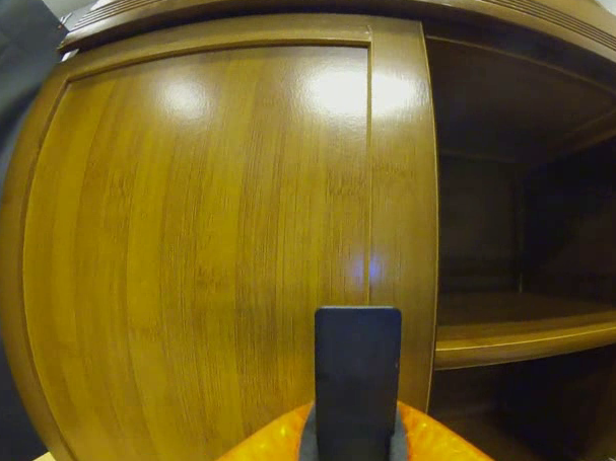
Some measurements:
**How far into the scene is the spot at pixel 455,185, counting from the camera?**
49.7 cm

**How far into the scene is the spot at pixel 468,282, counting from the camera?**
47.5 cm

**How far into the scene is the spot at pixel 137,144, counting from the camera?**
15.8 cm

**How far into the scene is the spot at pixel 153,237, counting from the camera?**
15.3 cm

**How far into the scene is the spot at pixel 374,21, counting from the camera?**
16.5 cm

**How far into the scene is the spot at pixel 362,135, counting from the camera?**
16.0 cm

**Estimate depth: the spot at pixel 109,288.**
15.0 cm

